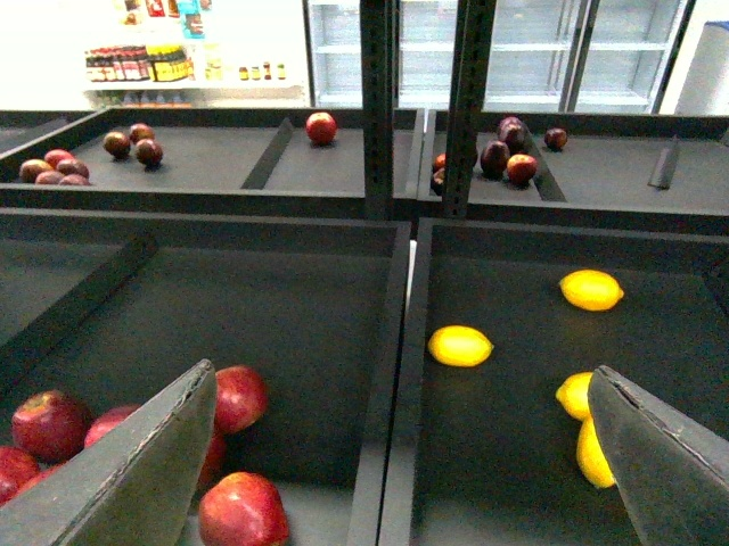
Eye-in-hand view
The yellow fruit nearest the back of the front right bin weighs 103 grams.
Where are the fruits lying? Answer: They are lying in dark, divided display bins in what looks like a shop.
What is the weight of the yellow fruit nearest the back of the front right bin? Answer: It weighs 103 grams.
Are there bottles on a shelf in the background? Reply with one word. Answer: Yes
As seen in the photo, which lies farther from the camera: the metal post at [379, 114] or point [510, 523]? Answer: the metal post at [379, 114]
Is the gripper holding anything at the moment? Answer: No, the gripper's jaws are open and nothing is between them.
